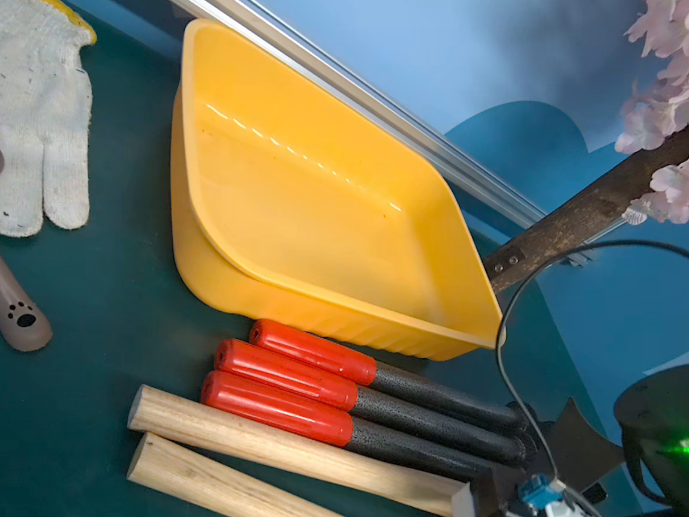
* **the yellow-orange storage box at x=282, y=298 observed depth:** 26.5 centimetres
* **sensor-to-surface at x=405, y=237 distance:** 52.4 centimetres
* **est. distance the surface at x=1, y=405 to the yellow-orange storage box at x=282, y=298:** 16.2 centimetres
* **depth of the surface at x=499, y=258:** 58.1 centimetres
* **the surface at x=241, y=381 distance to camera:** 24.0 centimetres
* **real distance the surface at x=241, y=381 to the surface at x=179, y=283:** 8.1 centimetres
* **how much farther the surface at x=179, y=283 is than the surface at x=1, y=405:** 10.4 centimetres
* **farther object (the surface at x=88, y=409 | the surface at x=670, y=482):** The surface at x=670, y=482
